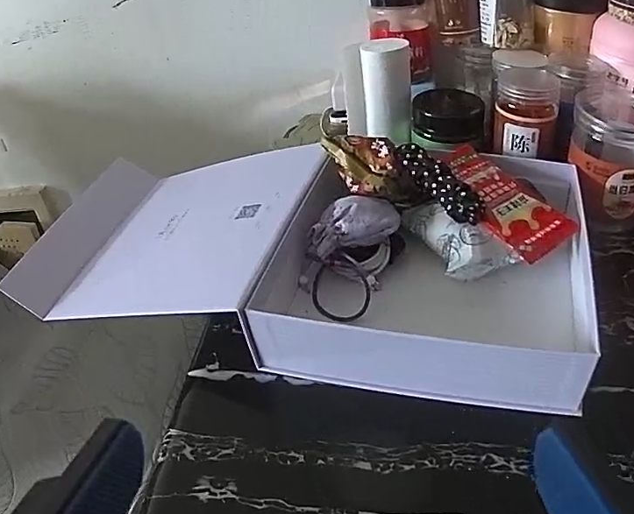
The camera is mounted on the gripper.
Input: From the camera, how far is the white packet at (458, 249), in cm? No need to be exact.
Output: 40 centimetres
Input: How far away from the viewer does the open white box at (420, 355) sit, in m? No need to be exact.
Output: 0.32 metres
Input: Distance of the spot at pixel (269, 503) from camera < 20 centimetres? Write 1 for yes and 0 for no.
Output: 0
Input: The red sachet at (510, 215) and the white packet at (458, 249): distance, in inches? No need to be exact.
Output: 2 inches
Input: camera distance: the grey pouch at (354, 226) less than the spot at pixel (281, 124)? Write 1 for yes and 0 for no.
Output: 1
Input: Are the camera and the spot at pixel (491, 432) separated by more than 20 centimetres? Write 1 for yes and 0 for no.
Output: 1
